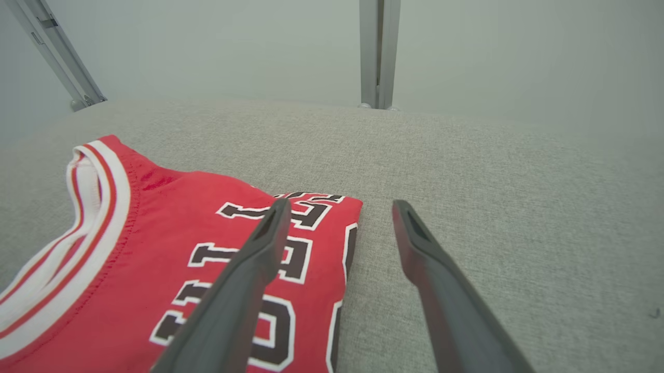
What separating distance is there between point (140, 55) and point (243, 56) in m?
0.360

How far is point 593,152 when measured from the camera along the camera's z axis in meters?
0.239

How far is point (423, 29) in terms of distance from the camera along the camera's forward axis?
49.8 centimetres

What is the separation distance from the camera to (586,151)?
0.241 metres

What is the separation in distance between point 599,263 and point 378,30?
534 mm

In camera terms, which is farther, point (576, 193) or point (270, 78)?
point (270, 78)

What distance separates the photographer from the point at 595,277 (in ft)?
0.472

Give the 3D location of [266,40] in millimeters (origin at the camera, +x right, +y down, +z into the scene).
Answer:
(-152, -344, 603)

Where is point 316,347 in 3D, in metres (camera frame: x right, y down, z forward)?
(-0.006, 0.070, 0.109)

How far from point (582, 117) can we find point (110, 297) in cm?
74.9

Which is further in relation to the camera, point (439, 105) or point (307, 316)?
point (439, 105)

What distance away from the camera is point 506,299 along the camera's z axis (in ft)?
0.456

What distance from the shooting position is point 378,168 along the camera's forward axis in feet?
0.766

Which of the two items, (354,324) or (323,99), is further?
(323,99)

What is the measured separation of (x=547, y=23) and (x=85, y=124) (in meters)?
0.796

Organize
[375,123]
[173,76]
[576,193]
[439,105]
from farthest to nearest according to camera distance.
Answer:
[173,76]
[439,105]
[375,123]
[576,193]

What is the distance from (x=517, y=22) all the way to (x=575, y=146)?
12.96 inches

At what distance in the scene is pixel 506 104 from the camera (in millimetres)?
535

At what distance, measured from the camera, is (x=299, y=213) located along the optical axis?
0.512 ft

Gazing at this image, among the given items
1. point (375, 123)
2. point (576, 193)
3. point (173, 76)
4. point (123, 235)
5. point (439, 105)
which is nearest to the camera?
point (123, 235)

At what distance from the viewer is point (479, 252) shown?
161 mm

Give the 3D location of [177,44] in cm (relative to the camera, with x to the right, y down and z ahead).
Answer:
(-41.5, -38.2, 68.0)

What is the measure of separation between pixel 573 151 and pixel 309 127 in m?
0.274
